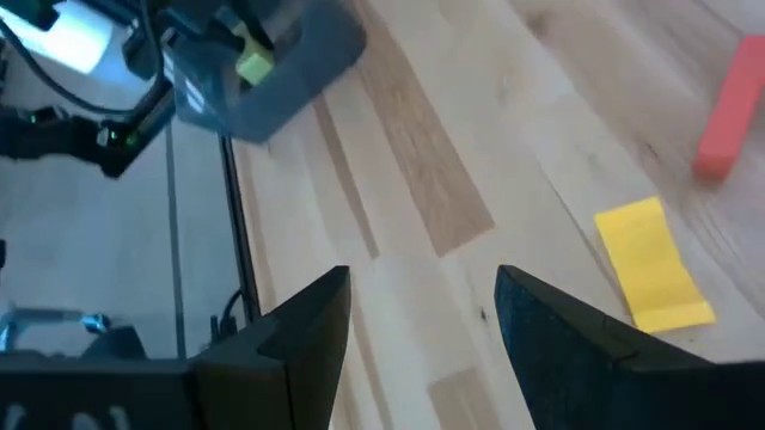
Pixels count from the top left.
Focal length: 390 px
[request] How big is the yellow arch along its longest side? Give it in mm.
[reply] 63 millimetres.
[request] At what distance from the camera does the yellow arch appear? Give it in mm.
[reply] 191 millimetres.
